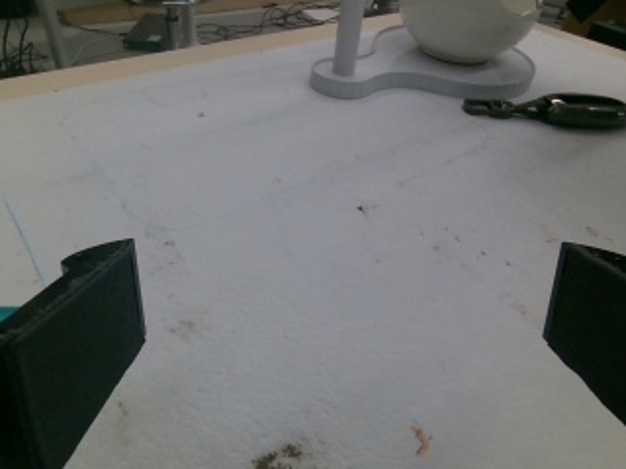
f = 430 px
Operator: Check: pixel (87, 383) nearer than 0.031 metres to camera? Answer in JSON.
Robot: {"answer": false}
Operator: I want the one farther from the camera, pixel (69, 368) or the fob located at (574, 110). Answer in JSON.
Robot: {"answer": "fob located at (574, 110)"}
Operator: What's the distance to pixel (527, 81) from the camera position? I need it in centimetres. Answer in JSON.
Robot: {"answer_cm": 43.1}
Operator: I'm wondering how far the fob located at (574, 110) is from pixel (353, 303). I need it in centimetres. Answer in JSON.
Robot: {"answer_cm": 30.5}
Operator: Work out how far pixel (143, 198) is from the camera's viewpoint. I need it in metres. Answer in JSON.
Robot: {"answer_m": 0.257}
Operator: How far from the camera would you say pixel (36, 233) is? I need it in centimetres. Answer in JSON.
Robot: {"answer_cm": 22.4}
